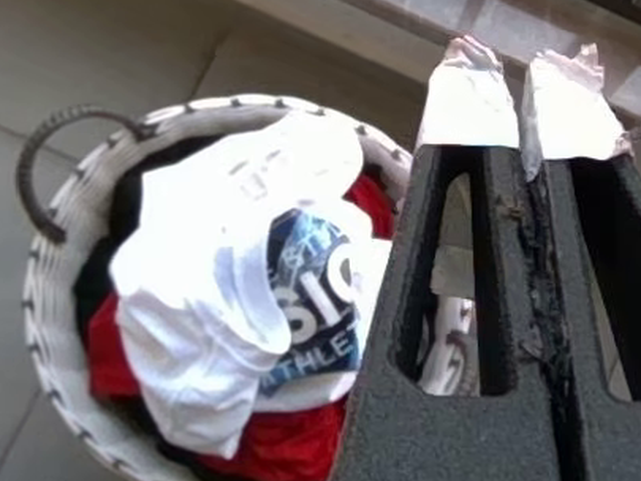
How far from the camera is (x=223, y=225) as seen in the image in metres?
0.723

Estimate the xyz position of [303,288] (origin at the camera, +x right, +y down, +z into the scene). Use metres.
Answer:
(-0.009, 0.032, 0.707)

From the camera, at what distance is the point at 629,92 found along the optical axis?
88.0 centimetres

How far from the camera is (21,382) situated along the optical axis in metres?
1.095

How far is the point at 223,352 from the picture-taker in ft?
2.368

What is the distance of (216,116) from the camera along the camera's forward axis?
0.824 metres

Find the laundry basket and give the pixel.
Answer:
[57, 340]

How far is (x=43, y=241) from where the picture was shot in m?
0.813

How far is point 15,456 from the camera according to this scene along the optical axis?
1096 millimetres

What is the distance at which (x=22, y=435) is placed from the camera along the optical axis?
109.5 cm
